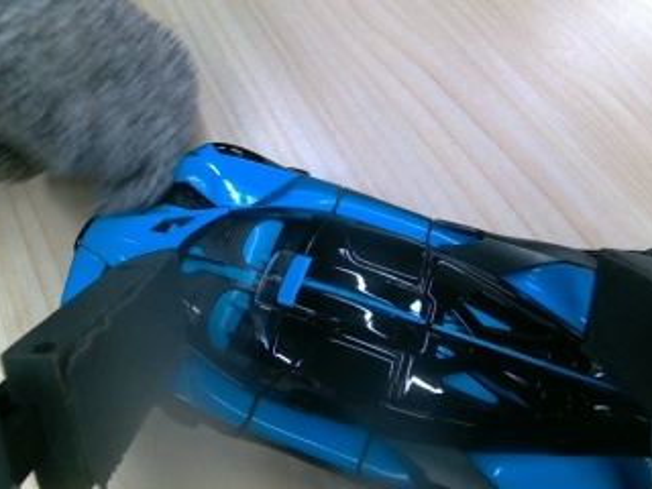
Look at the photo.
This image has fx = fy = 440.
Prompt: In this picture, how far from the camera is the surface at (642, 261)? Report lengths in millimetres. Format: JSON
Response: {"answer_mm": 75}

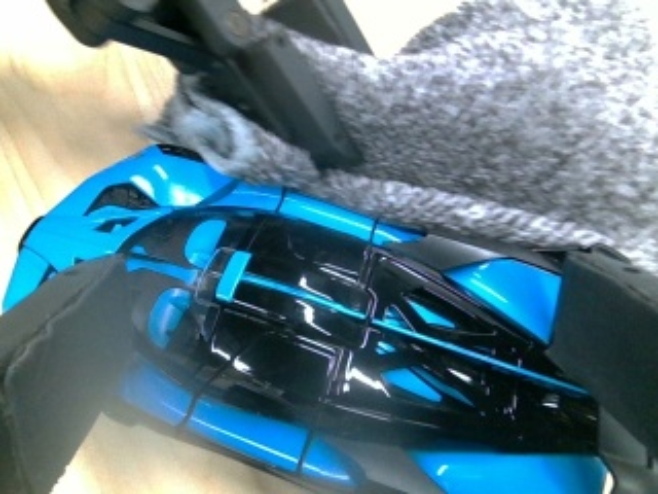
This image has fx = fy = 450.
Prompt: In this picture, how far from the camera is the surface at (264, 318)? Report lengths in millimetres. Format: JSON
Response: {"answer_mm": 94}

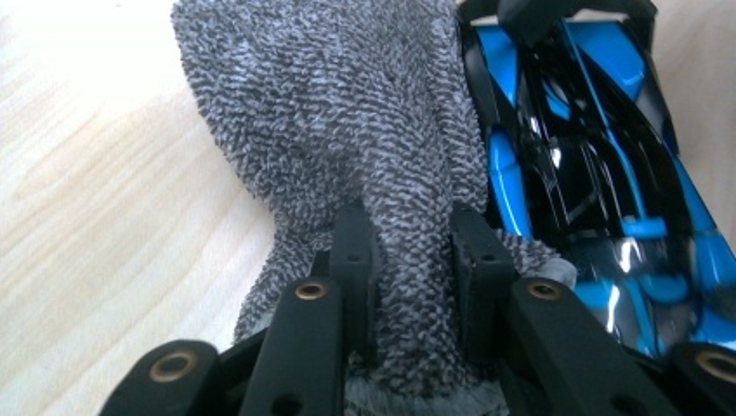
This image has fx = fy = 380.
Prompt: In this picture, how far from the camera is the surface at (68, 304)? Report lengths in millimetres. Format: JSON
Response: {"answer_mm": 114}

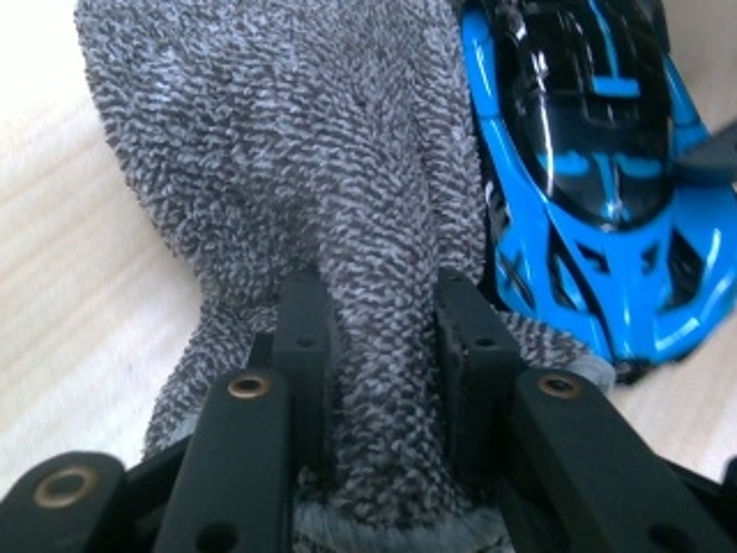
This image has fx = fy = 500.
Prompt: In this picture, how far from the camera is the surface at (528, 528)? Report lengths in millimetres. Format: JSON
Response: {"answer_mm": 67}

